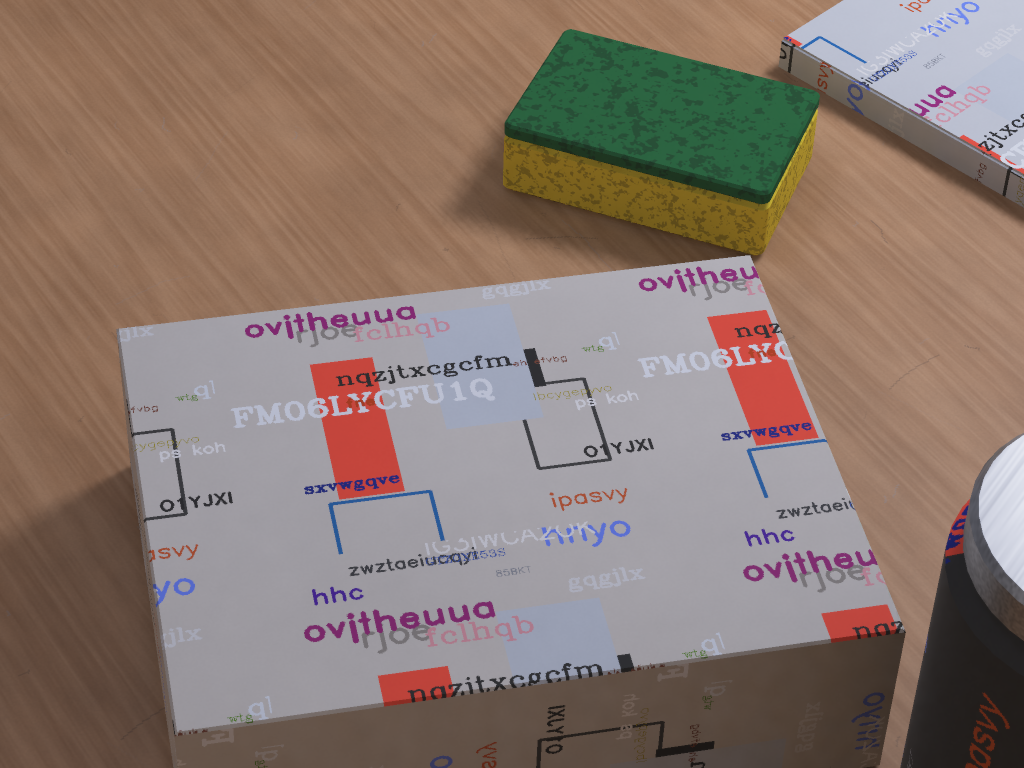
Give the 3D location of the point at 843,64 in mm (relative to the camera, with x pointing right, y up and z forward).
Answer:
(128, 123, 1009)

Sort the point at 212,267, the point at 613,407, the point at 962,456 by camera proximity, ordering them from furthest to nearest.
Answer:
1. the point at 212,267
2. the point at 962,456
3. the point at 613,407

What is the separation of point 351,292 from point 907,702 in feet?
0.834

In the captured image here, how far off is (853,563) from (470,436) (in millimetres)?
121

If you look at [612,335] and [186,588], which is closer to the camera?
[186,588]

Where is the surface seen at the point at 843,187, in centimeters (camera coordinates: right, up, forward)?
(12.3, 7.3, 97.6)

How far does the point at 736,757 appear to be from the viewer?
0.761 meters

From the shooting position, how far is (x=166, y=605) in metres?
0.735

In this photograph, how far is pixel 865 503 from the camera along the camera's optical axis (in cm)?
85.7

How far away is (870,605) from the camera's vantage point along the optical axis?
74.2 cm

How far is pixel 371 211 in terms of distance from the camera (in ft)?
3.144

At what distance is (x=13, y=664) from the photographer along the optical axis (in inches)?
31.42

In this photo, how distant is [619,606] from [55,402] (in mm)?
239

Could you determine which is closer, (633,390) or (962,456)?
(633,390)

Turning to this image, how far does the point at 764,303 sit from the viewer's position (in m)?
0.835

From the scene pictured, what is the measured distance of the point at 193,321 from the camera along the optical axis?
2.694 feet

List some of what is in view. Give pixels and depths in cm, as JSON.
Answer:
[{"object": "sponge", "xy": [660, 141], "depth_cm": 94.3}]

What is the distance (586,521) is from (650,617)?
0.133ft
